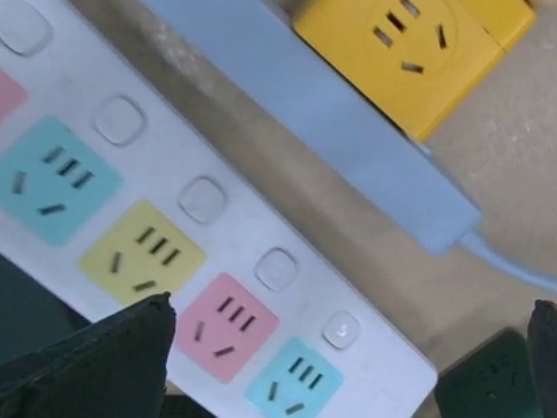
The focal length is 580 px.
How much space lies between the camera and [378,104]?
0.193 metres

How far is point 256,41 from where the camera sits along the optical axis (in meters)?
0.194

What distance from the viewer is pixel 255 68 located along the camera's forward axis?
19.8cm

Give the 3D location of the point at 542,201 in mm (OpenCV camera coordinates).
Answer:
(129, -4, 267)

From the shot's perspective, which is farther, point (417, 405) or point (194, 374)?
point (417, 405)

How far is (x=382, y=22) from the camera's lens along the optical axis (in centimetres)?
18.3

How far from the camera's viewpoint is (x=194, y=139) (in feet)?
0.760

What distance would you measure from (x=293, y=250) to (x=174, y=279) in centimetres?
4.9

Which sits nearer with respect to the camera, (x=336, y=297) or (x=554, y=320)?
(x=554, y=320)

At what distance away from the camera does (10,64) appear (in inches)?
8.35

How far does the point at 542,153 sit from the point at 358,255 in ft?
0.332

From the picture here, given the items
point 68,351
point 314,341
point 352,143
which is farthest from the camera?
point 314,341

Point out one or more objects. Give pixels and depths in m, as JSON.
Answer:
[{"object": "light blue strip", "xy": [262, 61], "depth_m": 0.197}, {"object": "green cube", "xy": [495, 411], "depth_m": 0.258}, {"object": "white power strip", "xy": [72, 154], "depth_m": 0.219}]

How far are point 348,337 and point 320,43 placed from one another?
5.22 inches

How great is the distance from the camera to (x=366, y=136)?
204mm

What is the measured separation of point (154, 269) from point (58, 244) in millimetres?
34

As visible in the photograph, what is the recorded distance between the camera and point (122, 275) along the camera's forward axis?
228 millimetres

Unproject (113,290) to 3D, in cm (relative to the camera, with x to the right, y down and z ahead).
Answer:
(-5.9, 3.0, 22.7)
